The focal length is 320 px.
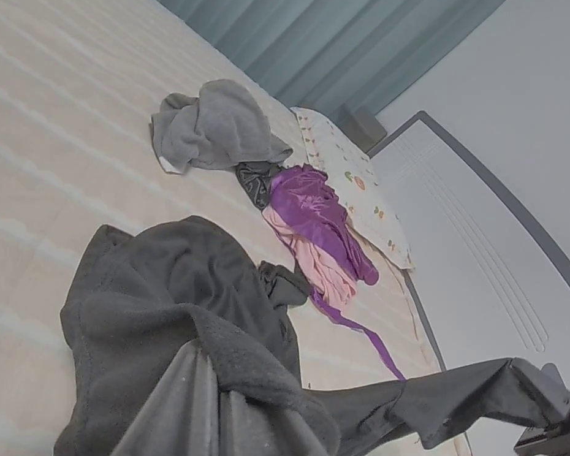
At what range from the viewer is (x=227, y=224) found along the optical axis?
0.481 metres

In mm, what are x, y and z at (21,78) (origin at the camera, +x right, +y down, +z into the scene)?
(-325, -183, 281)

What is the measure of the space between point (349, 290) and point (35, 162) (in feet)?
1.765

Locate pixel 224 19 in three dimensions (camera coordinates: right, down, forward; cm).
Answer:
(-26.3, -100.4, 130.9)

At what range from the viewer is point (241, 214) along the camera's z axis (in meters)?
0.529

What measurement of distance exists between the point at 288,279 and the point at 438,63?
166.4 centimetres

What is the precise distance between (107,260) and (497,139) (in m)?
1.333

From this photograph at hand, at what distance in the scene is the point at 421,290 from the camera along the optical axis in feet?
3.330

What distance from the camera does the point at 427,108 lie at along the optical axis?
4.806ft

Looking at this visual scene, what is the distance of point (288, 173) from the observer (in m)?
0.615

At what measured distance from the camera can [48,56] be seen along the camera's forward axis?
33.8 cm

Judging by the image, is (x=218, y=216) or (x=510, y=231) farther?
(x=510, y=231)

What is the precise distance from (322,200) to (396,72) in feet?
4.553

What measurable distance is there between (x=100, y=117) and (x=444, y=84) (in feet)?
5.325

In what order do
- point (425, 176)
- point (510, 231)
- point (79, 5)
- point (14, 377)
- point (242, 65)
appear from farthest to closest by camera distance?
1. point (242, 65)
2. point (425, 176)
3. point (510, 231)
4. point (79, 5)
5. point (14, 377)

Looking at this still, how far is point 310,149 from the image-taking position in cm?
109.7

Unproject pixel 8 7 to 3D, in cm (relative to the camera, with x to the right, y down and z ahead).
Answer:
(-43.1, -34.7, 30.5)

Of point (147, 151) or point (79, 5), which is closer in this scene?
point (147, 151)

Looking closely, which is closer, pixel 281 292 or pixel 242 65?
pixel 281 292

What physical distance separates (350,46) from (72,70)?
1.476 metres

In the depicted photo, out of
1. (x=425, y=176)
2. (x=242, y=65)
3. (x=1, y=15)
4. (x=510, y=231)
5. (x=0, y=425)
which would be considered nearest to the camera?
(x=0, y=425)

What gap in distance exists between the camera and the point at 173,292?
273mm

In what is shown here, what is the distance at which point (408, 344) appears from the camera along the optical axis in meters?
0.793
